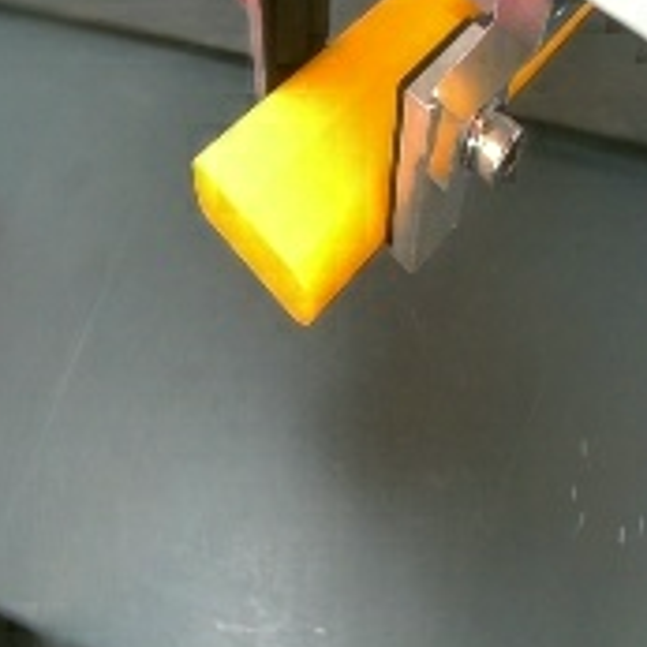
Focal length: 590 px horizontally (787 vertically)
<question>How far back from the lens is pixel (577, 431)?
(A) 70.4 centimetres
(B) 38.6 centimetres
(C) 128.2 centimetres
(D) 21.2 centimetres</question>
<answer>D</answer>
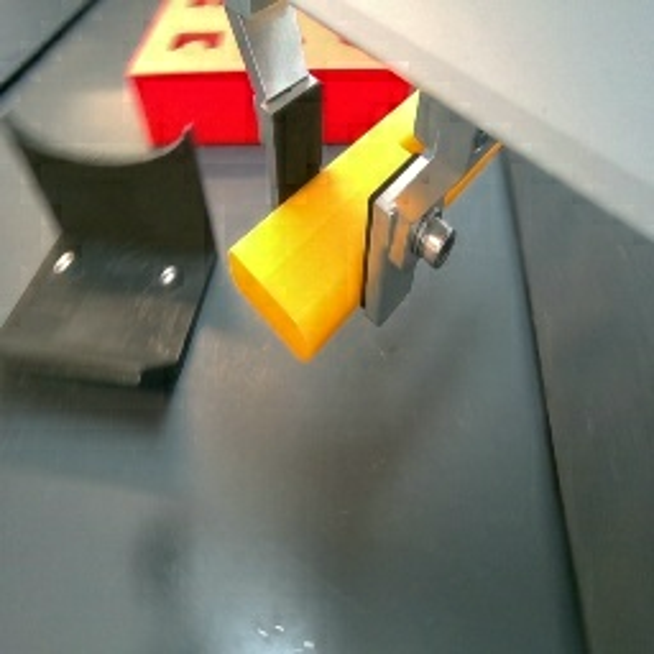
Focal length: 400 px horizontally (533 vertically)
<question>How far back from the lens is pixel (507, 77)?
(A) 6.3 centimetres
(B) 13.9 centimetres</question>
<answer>A</answer>
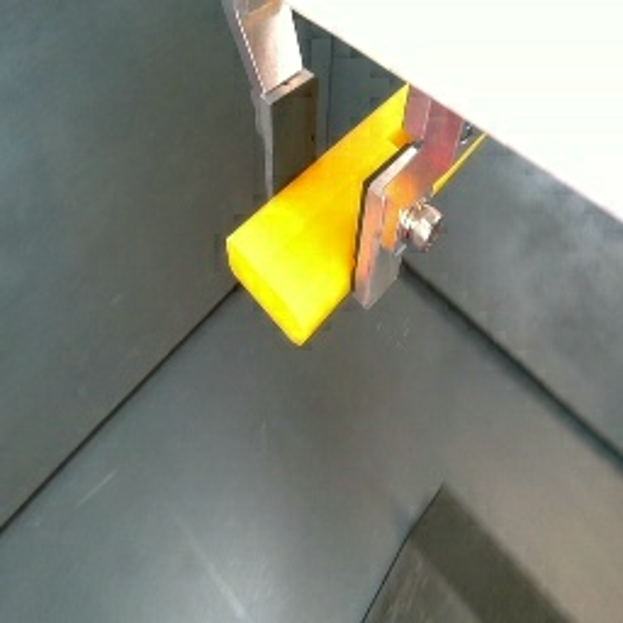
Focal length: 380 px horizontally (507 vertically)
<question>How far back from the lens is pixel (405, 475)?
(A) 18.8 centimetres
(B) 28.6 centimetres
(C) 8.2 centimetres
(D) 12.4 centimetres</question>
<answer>B</answer>
